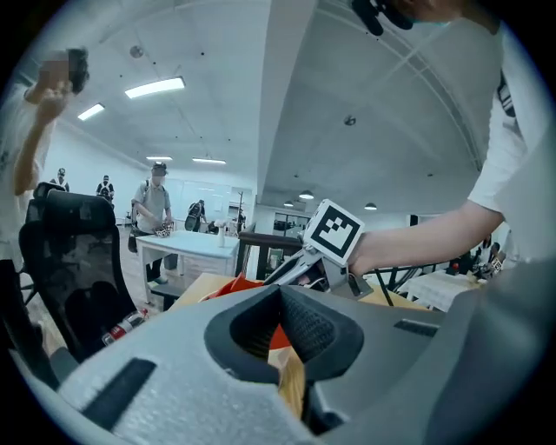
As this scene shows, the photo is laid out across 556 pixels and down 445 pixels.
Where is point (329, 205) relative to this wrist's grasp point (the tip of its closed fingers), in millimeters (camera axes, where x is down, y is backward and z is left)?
(-73, -57, -61)

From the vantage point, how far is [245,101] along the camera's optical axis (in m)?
2.27

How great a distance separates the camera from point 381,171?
11.617ft

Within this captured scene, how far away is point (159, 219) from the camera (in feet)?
4.18

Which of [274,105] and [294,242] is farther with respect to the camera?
[274,105]

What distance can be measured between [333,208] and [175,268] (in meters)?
2.81

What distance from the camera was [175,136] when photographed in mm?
3314

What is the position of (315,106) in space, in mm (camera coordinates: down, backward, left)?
(-2236, -2050, -743)

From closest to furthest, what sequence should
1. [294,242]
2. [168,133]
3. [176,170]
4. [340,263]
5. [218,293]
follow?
[340,263] → [218,293] → [294,242] → [168,133] → [176,170]

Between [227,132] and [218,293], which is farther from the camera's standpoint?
[227,132]

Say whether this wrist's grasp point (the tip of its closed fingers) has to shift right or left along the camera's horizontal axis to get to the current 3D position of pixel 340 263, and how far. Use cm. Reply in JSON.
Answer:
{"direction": "right", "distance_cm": 7.2}

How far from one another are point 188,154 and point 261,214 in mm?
4395

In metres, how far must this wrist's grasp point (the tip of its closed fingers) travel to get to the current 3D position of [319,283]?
0.10

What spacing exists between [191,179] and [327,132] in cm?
491.2

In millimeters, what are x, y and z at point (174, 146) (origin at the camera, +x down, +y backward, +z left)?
(-2796, -3817, 3933)

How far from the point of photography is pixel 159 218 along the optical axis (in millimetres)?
1278

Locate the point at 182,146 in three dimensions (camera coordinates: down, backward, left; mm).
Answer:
(-2771, -3913, 3571)

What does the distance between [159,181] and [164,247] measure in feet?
2.95

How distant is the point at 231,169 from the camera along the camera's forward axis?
490.9 centimetres

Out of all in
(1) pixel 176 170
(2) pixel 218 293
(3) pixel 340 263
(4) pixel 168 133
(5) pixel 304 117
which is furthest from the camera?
(1) pixel 176 170

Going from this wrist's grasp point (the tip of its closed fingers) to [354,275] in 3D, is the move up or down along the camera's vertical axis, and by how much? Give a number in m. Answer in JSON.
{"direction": "down", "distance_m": 0.030}

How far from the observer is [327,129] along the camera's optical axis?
256.8 centimetres

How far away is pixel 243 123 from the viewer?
304.0 cm

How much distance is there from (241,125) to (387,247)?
4.15 meters

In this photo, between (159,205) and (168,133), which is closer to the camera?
(159,205)

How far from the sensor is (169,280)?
1.57 meters

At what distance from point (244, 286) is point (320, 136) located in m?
3.62
